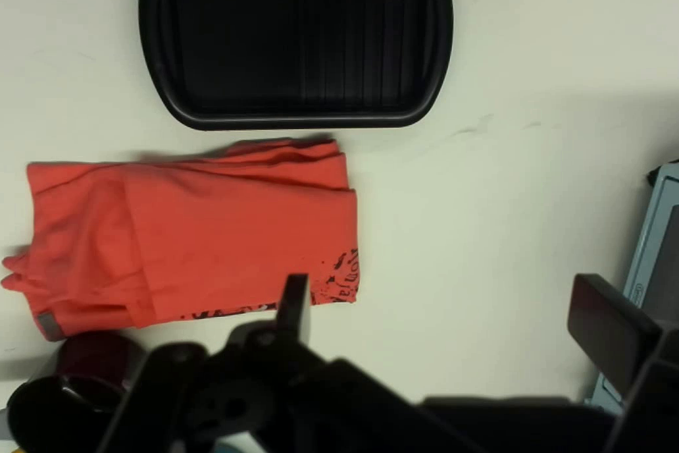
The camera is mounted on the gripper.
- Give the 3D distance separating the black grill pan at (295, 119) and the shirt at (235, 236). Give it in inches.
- 4.9 inches
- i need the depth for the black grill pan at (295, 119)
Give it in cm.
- 42.8 centimetres
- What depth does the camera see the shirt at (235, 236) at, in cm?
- 46.1 centimetres
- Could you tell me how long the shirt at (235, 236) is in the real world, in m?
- 0.331 metres
